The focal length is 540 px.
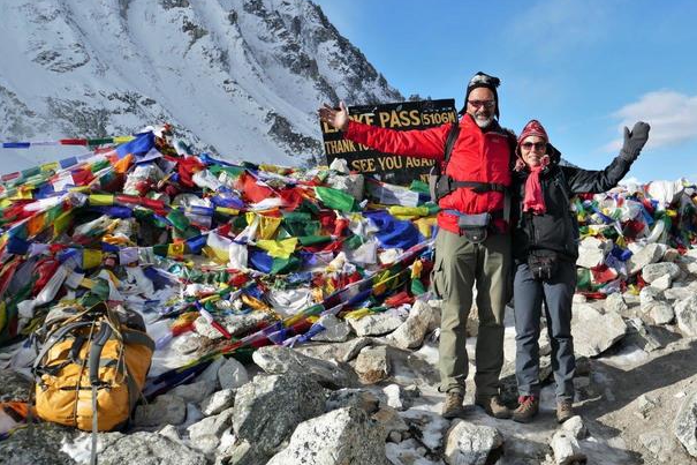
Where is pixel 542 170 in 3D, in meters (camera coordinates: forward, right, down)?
(3.71, 1.32, -0.43)

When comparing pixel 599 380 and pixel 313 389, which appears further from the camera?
pixel 599 380

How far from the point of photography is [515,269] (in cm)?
384

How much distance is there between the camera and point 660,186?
947cm

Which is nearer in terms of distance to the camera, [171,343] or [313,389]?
[313,389]

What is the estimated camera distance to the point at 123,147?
8.74 metres

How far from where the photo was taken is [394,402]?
3773mm

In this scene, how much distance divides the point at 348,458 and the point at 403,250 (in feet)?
14.3

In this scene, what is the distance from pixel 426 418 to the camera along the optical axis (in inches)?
139

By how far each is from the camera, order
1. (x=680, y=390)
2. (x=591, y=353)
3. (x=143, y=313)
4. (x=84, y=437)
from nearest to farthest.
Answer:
1. (x=84, y=437)
2. (x=680, y=390)
3. (x=591, y=353)
4. (x=143, y=313)

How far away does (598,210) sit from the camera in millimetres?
8504

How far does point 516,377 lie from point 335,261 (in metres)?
3.20

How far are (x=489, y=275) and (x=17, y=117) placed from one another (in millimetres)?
65482

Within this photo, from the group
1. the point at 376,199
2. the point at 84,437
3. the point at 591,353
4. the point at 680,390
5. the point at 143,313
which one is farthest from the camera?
the point at 376,199

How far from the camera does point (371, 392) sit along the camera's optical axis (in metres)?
3.67

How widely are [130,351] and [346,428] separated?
1.67 meters

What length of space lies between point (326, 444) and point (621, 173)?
8.42ft

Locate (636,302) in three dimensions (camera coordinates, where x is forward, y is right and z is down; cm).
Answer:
(577, 306, 75)

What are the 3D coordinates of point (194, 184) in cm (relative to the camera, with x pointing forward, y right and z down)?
(827, -235, -74)

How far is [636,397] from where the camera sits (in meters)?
4.02

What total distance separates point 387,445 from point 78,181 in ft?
22.1

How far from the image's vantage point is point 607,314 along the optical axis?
16.2 feet

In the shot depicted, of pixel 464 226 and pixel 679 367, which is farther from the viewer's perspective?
pixel 679 367
